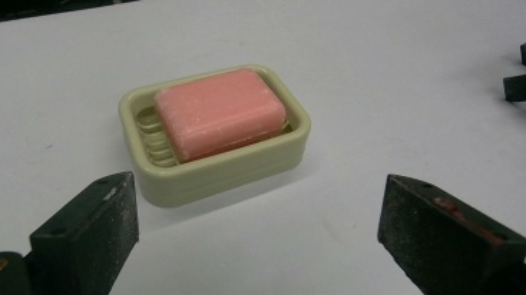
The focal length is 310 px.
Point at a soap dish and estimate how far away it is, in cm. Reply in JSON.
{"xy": [175, 182], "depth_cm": 18.7}
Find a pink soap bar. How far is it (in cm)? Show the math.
Pixel: (220, 110)
Edge pixels: (165, 128), (277, 97)
Size in the image = sqrt((277 - 165)^2 + (128 - 97)^2) = 116 px
Real size ≈ 7.6 cm
Distance from the camera = focal length * real size / size in the image = 310 * 7.6 / 116 = 20.3 cm
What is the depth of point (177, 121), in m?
0.190
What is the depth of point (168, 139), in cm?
20.1
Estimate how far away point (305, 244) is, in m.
0.196
